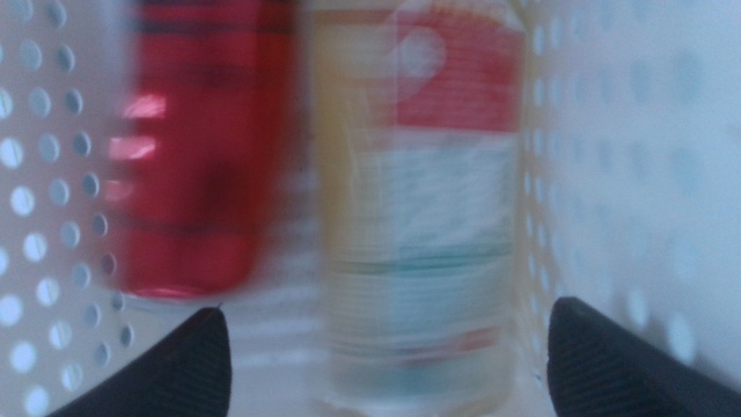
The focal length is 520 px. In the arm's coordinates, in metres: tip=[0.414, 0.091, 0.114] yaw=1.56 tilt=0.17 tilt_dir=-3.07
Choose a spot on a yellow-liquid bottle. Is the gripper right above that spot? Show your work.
Yellow-liquid bottle: pixel (423, 198)
Going straight down, the gripper lands at: (384, 254)
Error right in the picture ≈ 0.015 m
Error up in the picture ≈ 0.020 m
Picture right, in the arm's axes = (cos(yaw), sin(yaw)) = (cos(1.56), sin(1.56)) = (0.011, 1.000)
Picture up, in the arm's axes = (-sin(yaw), cos(yaw)) = (-1.000, 0.011)
Move = error right * picture right + error up * picture up = 0.015 * (0.011, 1.000) + 0.020 * (-1.000, 0.011) = (-0.020, 0.015) m
New position = tip + move = (0.414, 0.091) + (-0.020, 0.015) = (0.394, 0.106) m
Length of the move = sqrt((-0.020)^2 + 0.015^2) = 0.025 m
Lined up (within 0.02 m)? 0.025 >= 0.02, so no
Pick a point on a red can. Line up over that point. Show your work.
Red can: pixel (190, 151)
Going straight down, the gripper lands at: (384, 254)
Error right in the picture ≈ -0.066 m
Error up in the picture ≈ 0.040 m
Picture right, in the arm's axes = (cos(yaw), sin(yaw)) = (cos(1.56), sin(1.56)) = (0.011, 1.000)
Picture up, in the arm's axes = (-sin(yaw), cos(yaw)) = (-1.000, 0.011)
Move = error right * picture right + error up * picture up = -0.066 * (0.011, 1.000) + 0.040 * (-1.000, 0.011) = (-0.041, -0.066) m
New position = tip + move = (0.414, 0.091) + (-0.041, -0.066) = (0.373, 0.025) m
Length of the move = sqrt((-0.041)^2 + (-0.066)^2) = 0.078 m
Lined up already (within 0.02 m)? 0.078 >= 0.02, so no
